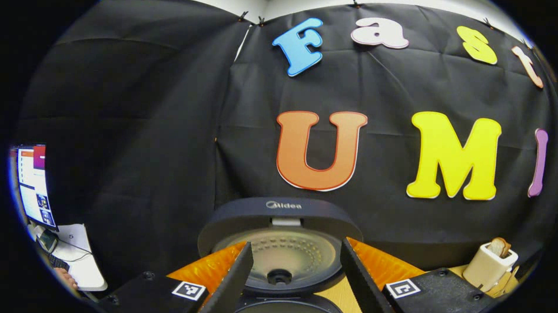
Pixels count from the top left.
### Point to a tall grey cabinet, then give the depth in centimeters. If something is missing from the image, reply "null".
null

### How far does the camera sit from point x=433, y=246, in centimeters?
34.3 cm from the camera.

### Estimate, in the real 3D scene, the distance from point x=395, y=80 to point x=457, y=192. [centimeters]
About 42.2 cm, straight-line.

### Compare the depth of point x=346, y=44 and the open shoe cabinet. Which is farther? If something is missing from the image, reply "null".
null

